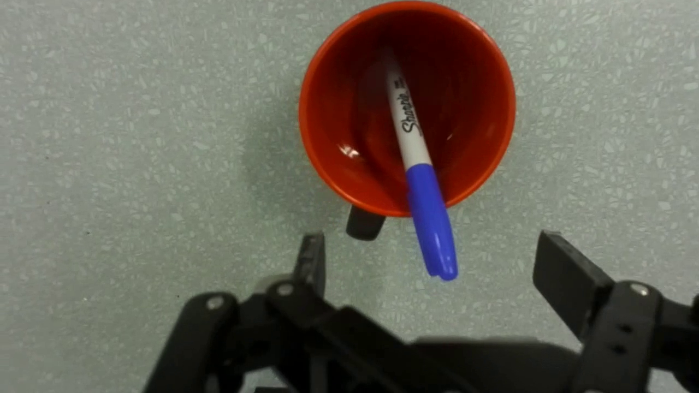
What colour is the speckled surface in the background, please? Light grey
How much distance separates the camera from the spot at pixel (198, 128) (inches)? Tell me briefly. The spot at pixel (198, 128) lies at roughly 10.4 in from the camera.
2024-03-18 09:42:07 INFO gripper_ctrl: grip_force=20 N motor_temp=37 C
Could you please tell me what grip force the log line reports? 20 N
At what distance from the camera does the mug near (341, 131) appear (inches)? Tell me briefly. The mug near (341, 131) appears at a camera distance of 8.9 in.
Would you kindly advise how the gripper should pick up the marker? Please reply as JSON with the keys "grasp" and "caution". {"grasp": "Close the jaws gently across the end that sticks out over the rim, then lift it up and out", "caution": "Avoid knocking the rim or pulling the cap off"}
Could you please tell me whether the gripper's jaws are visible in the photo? Yes, they are.
